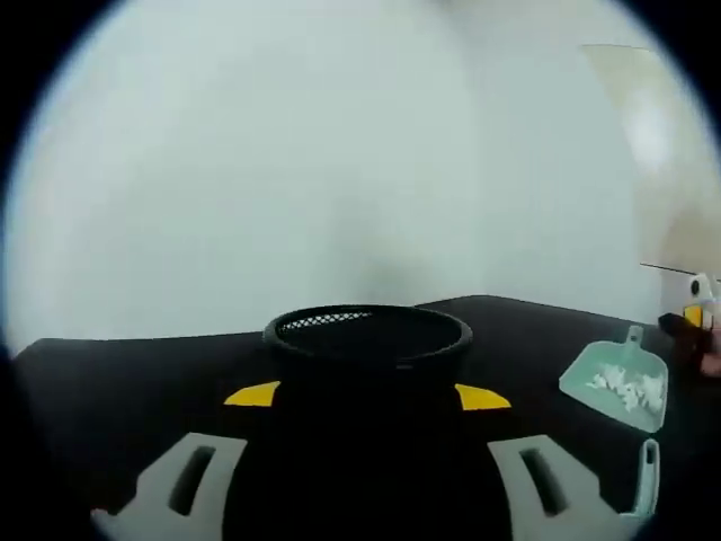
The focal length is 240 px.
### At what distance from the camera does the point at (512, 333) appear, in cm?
33.9 cm.

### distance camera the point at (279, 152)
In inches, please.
13.0 in.

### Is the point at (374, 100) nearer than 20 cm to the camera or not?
No.

